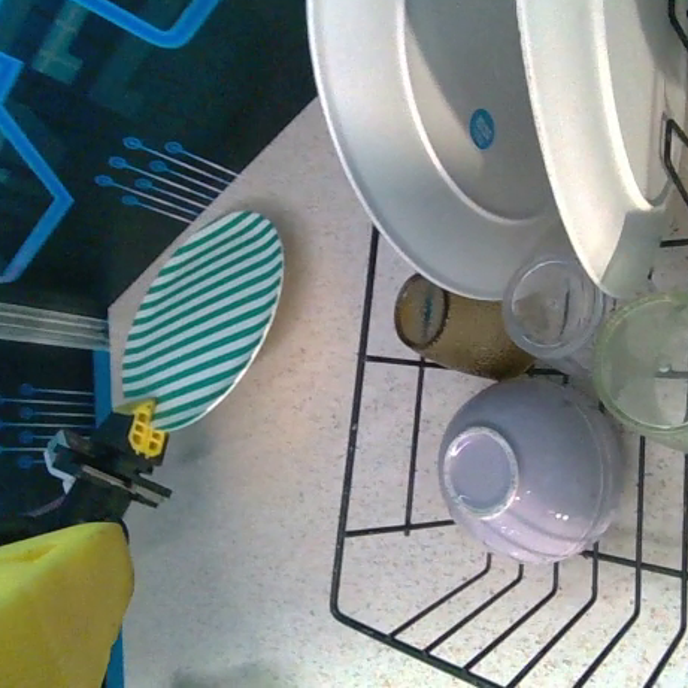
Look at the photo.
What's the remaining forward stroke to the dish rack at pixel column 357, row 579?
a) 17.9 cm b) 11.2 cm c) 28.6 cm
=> c
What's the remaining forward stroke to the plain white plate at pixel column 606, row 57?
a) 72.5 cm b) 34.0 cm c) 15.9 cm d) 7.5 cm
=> c
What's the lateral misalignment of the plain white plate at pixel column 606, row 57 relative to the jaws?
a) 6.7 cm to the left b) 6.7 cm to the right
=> b
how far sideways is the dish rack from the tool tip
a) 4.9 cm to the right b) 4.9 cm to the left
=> b
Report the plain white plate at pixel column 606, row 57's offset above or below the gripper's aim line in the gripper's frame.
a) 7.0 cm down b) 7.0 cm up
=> b
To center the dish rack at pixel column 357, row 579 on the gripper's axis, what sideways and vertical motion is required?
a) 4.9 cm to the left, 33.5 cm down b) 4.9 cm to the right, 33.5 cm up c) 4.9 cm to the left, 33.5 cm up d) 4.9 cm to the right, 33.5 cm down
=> a
